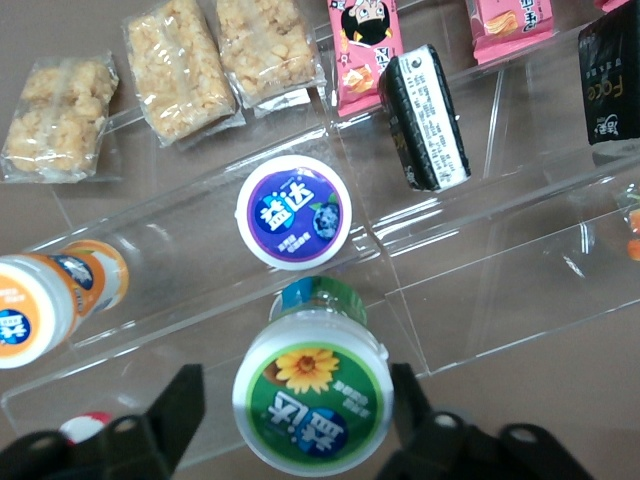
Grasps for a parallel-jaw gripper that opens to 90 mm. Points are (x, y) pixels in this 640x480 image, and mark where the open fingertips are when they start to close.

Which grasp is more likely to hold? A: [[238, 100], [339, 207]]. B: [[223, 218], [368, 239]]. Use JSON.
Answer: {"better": "B", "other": "finger_hits_object"}

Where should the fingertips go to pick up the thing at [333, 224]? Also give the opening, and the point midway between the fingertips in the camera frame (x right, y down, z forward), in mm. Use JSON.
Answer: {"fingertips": [[248, 157], [345, 261]], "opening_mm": 77, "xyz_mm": [-15, -16, 210]}

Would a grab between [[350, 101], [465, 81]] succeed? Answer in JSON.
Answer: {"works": true}

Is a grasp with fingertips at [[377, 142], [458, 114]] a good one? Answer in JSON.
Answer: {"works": true}

